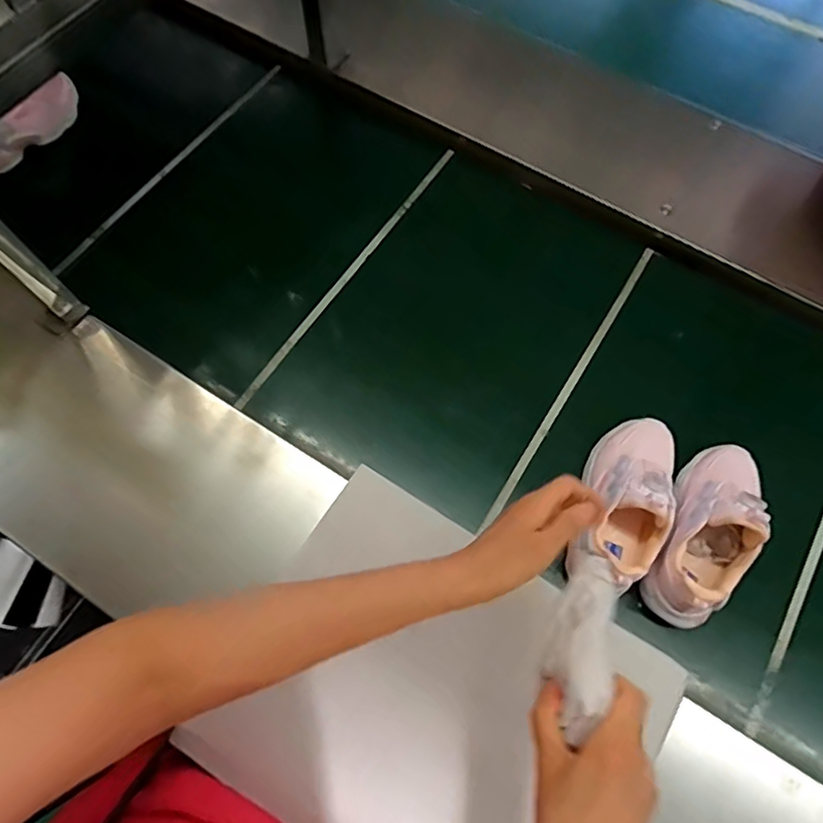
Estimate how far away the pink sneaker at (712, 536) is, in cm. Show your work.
Edge pixels: (743, 447), (680, 628)
Real span across the view ≈ 19.5 cm
Apparent span = √((743 − 680)² + (628 − 447)²) = 192 px
Focal length ≈ 560 px
Distance from the camera = focal length × real span ÷ apparent span = 560 × 19.5 ÷ 192 = 56.9 cm
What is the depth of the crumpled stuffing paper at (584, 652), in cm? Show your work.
Edge pixels: (587, 555), (577, 747)
Real span across the view ≈ 13.4 cm
Apparent span = √((587 − 577)² + (747 − 555)²) = 192 px
Distance from the camera = focal length × real span ÷ apparent span = 560 × 13.4 ÷ 192 = 39.1 cm
